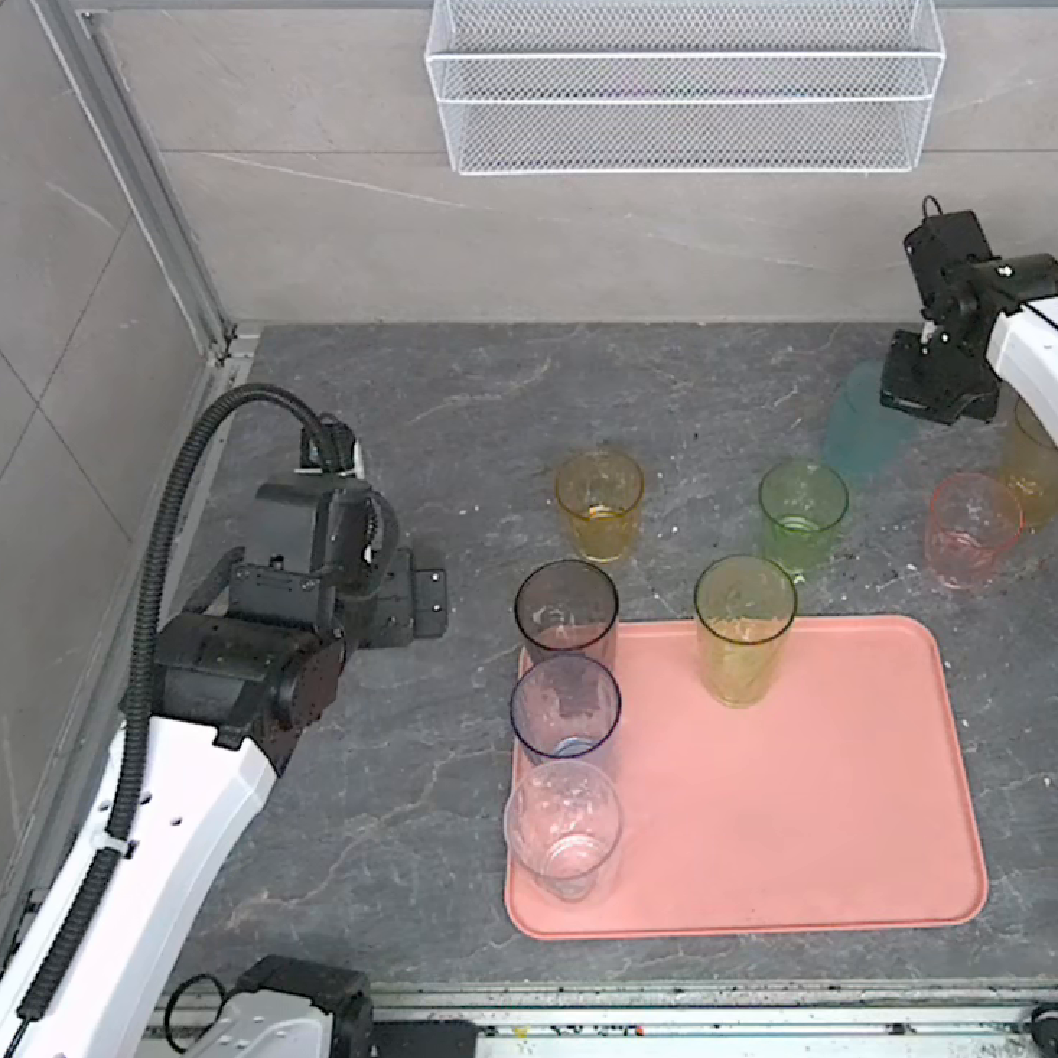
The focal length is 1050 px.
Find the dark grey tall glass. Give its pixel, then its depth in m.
(556, 599), 0.843 m
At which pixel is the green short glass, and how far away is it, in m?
(798, 516), 1.047 m
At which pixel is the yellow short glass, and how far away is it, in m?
(604, 521), 0.972 m
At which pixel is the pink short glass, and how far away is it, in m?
(966, 531), 1.041 m
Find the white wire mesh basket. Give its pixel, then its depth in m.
(729, 91), 0.965 m
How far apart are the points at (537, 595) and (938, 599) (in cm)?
39.6
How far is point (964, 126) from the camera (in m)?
1.068
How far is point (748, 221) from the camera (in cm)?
116.6
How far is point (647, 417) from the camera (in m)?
1.150
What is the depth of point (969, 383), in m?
0.879
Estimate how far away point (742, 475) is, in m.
1.106
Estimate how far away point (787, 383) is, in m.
1.191
